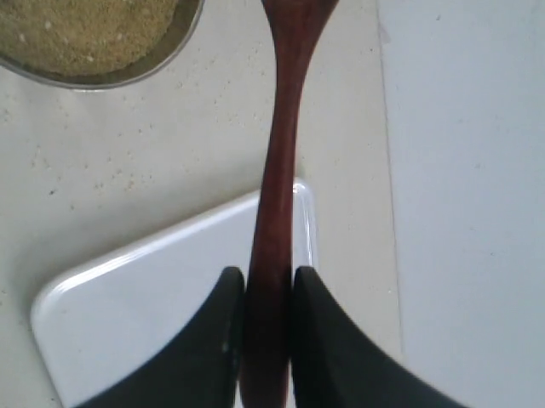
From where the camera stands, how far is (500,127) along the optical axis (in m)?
0.385

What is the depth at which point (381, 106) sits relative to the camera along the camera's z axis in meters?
0.474

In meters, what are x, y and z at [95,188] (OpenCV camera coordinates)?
(-0.123, 0.001, 0.297)

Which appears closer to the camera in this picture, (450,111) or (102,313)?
(102,313)

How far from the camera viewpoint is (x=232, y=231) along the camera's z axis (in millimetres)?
383

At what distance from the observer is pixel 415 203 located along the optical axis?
0.508 m

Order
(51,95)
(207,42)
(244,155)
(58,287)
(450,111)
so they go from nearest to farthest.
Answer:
(51,95)
(58,287)
(207,42)
(244,155)
(450,111)

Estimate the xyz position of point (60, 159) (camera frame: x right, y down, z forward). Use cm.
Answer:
(-13.8, -1.8, 27.7)

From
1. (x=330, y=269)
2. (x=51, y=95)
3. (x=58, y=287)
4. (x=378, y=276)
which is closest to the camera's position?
(x=51, y=95)

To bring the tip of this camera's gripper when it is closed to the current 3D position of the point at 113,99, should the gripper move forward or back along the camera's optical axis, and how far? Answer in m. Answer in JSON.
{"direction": "forward", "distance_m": 0.169}

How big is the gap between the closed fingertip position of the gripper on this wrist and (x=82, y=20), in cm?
19.6

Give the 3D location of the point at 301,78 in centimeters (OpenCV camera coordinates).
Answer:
(0.9, -3.1, 12.2)

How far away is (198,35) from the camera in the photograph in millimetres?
318

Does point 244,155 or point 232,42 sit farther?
point 244,155

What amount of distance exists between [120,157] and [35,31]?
0.106m

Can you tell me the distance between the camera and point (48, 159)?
0.896 ft

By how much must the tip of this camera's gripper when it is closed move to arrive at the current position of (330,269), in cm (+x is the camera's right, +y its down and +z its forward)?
(7.1, 6.5, 37.3)

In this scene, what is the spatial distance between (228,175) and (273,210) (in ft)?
0.858

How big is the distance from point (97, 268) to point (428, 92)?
34.8 cm

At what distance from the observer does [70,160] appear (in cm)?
28.1

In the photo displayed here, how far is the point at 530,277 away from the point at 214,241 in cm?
31.6

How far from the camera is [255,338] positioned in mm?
99

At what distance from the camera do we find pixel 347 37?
41.5 centimetres

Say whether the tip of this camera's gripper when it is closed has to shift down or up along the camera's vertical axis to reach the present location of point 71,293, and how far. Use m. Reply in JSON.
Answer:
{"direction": "down", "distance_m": 0.046}

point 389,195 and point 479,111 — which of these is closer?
point 479,111

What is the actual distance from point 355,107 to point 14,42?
0.323m

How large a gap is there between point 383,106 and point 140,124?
284mm
